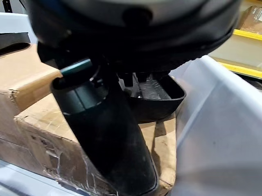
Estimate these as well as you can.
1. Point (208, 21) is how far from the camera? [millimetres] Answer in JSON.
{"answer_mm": 45}
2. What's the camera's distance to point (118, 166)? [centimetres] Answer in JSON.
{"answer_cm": 7.9}
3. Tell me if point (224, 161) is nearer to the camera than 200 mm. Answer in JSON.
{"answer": true}
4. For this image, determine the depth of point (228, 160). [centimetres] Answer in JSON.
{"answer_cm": 9.1}
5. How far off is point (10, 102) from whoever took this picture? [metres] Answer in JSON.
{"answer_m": 0.160}
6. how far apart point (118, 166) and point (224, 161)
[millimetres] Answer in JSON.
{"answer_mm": 81}
